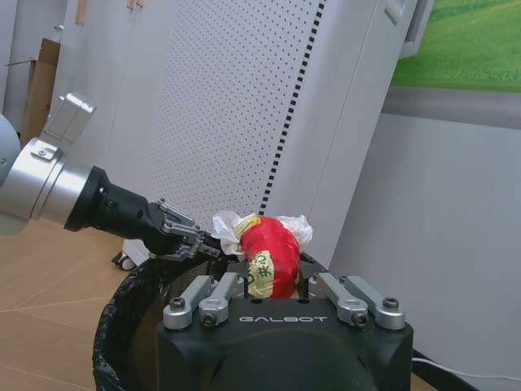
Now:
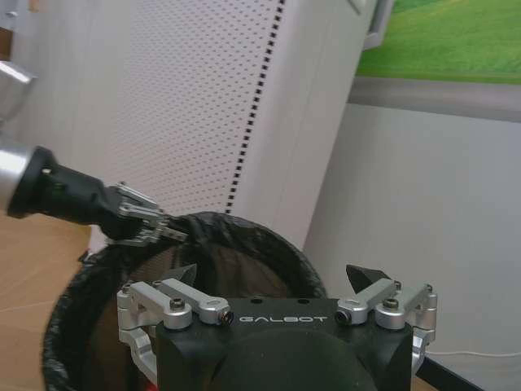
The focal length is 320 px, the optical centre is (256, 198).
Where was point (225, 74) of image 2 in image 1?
[263, 78]
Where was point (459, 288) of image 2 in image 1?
[498, 306]
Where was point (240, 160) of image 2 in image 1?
[275, 163]
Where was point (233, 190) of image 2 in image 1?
[267, 191]
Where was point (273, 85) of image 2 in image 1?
[311, 88]
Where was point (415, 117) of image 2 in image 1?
[452, 127]
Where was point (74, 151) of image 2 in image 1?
[111, 152]
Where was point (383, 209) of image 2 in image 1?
[416, 220]
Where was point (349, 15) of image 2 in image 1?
[388, 22]
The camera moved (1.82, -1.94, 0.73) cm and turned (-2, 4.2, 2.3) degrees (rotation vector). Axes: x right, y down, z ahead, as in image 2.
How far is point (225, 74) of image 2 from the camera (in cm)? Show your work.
Match in image 1: (263, 78)
Lens distortion: small
Without the rotation = (263, 78) rotated by (2, -4.2, -2.3) degrees = (234, 65)
Shift in x = 234 - 225 = 9 px, too small to triangulate
Depth by eye ≈ 60.8 cm
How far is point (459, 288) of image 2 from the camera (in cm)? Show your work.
Match in image 1: (498, 306)
Lens distortion: small
Without the rotation = (498, 306) rotated by (2, -4.2, -2.3) degrees = (464, 280)
Shift in y = 280 - 288 = -8 px, too small to triangulate
Depth by eye ≈ 80.3 cm
